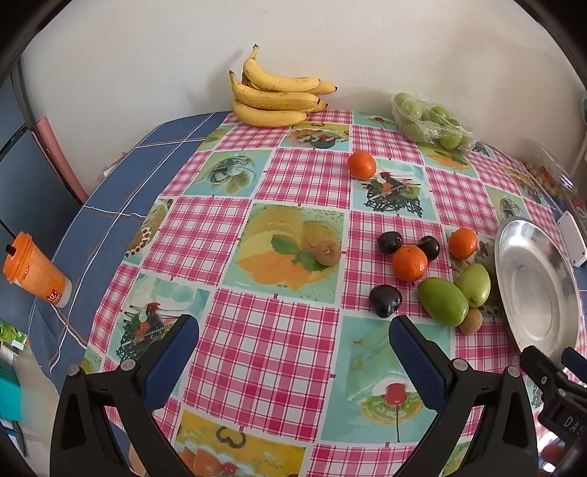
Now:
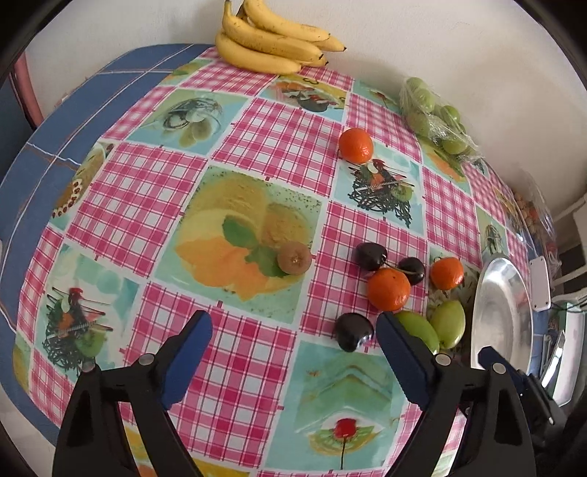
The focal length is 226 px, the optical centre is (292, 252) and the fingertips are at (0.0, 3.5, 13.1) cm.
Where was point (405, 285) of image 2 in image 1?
[420, 255]
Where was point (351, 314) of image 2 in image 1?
[381, 286]
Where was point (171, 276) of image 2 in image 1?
[235, 282]
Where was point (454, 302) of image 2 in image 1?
[475, 265]
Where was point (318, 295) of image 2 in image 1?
[353, 279]
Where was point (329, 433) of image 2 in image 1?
[380, 400]
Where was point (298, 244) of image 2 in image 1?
[328, 241]
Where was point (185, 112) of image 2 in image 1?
[226, 169]
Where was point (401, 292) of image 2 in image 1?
[418, 261]
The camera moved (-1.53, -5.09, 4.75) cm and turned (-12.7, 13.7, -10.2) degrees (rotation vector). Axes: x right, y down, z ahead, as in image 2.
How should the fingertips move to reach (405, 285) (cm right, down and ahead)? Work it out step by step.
In image 1: (420, 255)
Lens distortion: noticeable, but triangulation still works here
Without the rotation = (420, 255) rotated by (12.7, -13.7, 10.2) degrees = (359, 223)
Parallax in y = 223 - 285 = -62 px
Pixels from centre = 223 - 252 = -29 px
Depth = (focal length * move down - pixels from centre * move ahead) / parallax = (226 * (-5.09) - (-29) * 4.75) / (-62) = (-1150.34 - (-137.75)) / (-62) = -1012.59 / (-62) = 16.3 cm
Right of the camera: about 9.0 cm
Down from the camera: about 2.7 cm
From the fingertips = (right, down, depth) - fingertips = (9.0, 2.7, 16.3) - (0.0, 3.5, 13.1) = (9.0, -0.8, 3.2) cm
If I closed now, would that point be between the fingertips? no
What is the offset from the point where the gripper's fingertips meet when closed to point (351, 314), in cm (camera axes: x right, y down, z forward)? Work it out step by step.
In image 1: (381, 286)
Lens distortion: small
Without the rotation = (381, 286) rotated by (12.7, -13.7, 10.2) degrees = (320, 245)
Parallax in y = 245 - 314 = -69 px
Pixels from centre = 245 - 252 = -7 px
Depth = (focal length * move down - pixels from centre * move ahead) / parallax = (226 * (-5.09) - (-7) * 4.75) / (-69) = (-1150.34 - (-33.25)) / (-69) = -1117.09 / (-69) = 16.2 cm
Right of the camera: about 4.5 cm
Down from the camera: about 4.7 cm
From the fingertips = (right, down, depth) - fingertips = (4.5, 4.7, 16.2) - (0.0, 3.5, 13.1) = (4.5, 1.2, 3.1) cm
If I closed now, would that point be between the fingertips? no
